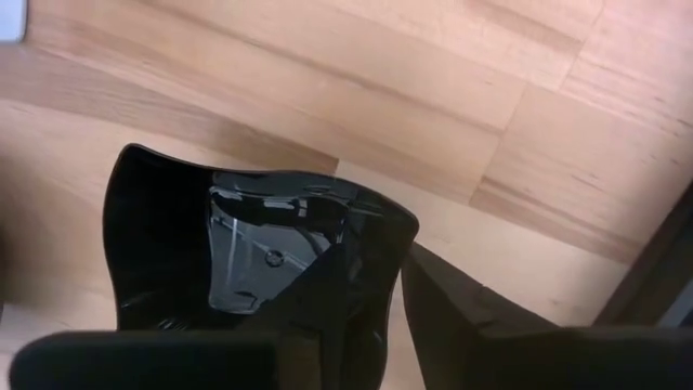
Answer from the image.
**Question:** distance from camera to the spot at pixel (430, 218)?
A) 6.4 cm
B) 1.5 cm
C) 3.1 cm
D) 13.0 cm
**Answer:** D

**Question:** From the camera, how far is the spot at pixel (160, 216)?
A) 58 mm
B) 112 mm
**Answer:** B

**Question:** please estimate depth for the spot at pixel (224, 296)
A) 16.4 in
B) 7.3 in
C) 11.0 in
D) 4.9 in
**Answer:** D

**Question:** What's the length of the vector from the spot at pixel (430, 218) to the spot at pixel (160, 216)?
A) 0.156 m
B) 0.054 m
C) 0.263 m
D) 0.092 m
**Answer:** D

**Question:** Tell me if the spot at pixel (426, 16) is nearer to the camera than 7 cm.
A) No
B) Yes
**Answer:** A

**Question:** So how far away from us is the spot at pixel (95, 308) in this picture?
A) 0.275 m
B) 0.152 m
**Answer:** B

